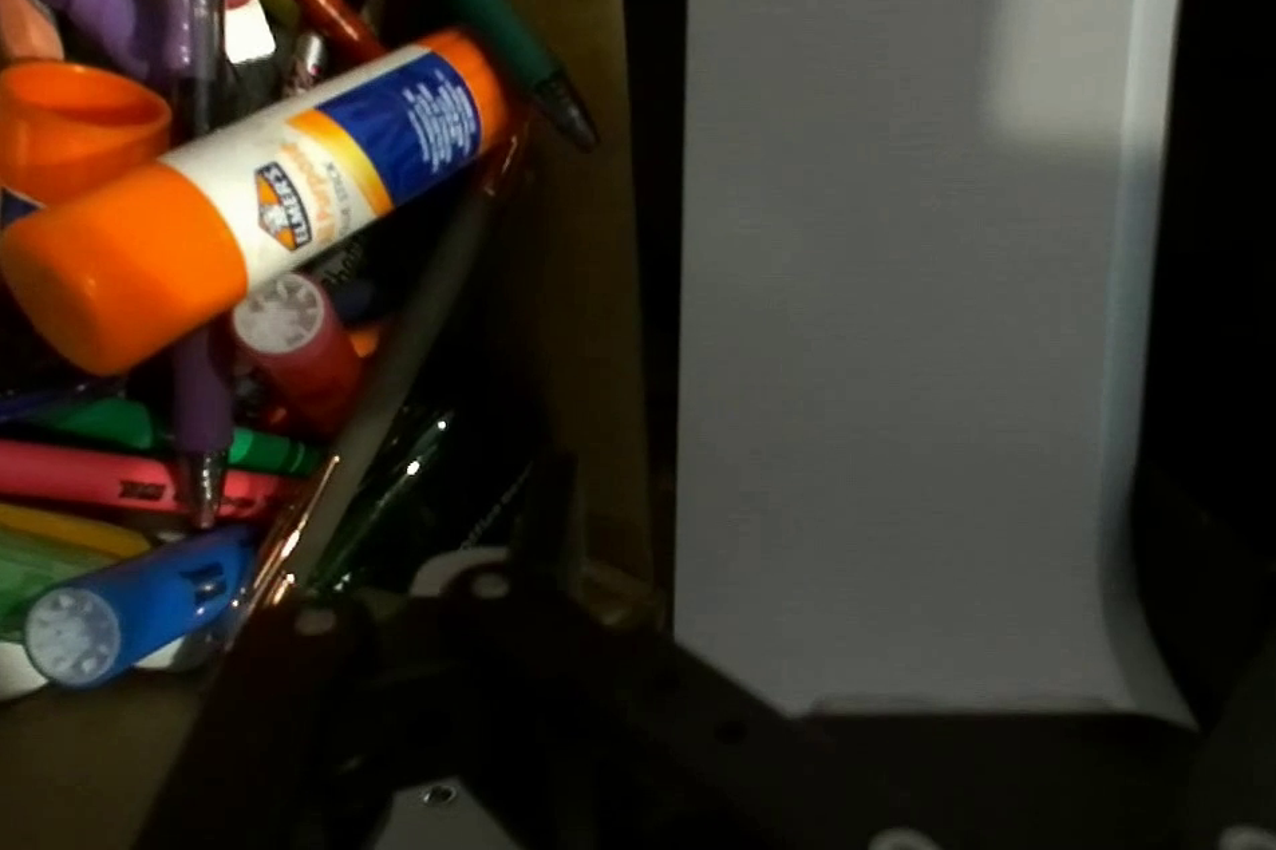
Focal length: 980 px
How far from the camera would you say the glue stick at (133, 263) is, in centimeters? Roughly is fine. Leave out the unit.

15

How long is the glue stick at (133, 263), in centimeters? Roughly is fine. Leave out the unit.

10

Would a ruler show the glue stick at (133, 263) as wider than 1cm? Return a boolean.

true

